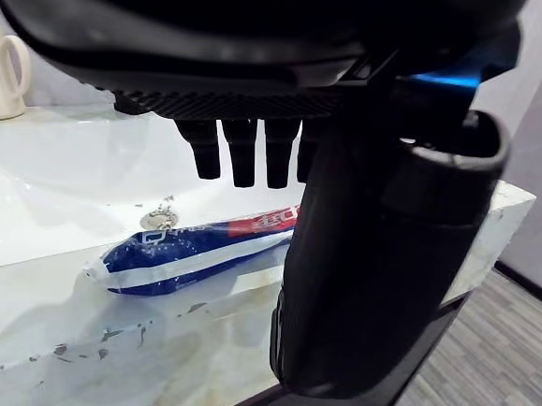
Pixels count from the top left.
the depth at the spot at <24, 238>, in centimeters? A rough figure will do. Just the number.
37
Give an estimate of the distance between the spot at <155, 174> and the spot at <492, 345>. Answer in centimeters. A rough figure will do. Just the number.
128
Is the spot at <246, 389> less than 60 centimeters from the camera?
Yes
